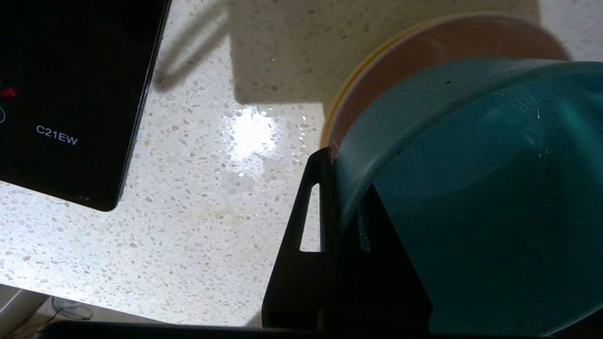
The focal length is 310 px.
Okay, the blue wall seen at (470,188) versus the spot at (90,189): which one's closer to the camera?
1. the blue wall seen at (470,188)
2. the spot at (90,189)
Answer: 1.
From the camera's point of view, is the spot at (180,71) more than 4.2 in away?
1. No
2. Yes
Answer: 2.
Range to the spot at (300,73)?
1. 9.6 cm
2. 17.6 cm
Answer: 2.
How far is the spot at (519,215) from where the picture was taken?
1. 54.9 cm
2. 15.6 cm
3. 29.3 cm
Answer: 2.
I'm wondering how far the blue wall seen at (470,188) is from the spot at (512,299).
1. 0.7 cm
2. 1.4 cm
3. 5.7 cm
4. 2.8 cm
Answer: 3.
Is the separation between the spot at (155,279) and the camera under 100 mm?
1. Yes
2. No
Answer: 2.
